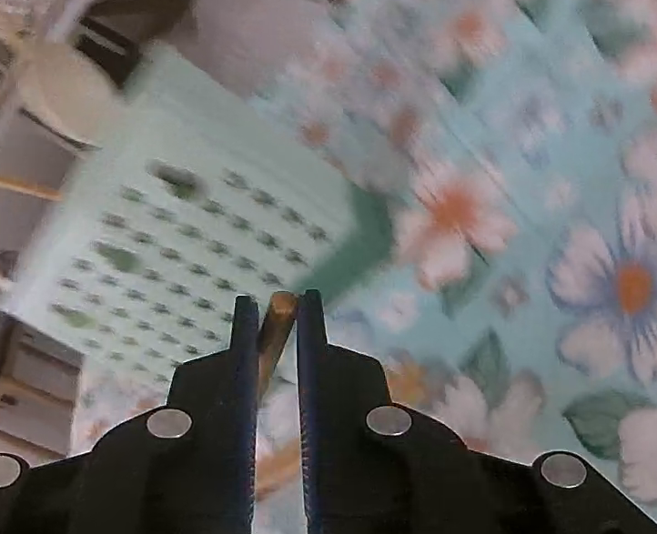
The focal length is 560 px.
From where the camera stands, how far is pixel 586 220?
0.198 metres

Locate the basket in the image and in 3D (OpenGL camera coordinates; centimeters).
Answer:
(180, 253), at (-7.1, 0.6, -26.5)

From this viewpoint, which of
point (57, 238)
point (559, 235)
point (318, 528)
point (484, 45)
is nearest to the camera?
point (318, 528)

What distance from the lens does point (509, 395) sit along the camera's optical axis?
191mm

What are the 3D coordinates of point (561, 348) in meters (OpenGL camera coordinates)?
(0.082, -0.031, -0.184)

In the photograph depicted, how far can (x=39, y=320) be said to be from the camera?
29.2 cm

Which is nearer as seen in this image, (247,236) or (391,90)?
(247,236)

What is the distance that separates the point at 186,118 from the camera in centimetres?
21.9

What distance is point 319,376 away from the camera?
0.093 metres

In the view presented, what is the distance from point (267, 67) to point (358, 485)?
4.721 feet

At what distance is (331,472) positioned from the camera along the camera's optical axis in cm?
7.3

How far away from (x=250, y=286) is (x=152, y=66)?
11.9cm

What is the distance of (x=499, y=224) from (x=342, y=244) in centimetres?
7.7

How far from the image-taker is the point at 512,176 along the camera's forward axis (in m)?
0.233

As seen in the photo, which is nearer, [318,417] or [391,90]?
[318,417]

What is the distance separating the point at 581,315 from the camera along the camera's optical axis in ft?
0.604

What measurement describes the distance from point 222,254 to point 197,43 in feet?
4.013

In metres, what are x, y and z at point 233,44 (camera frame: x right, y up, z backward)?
(-0.242, 0.570, -1.343)
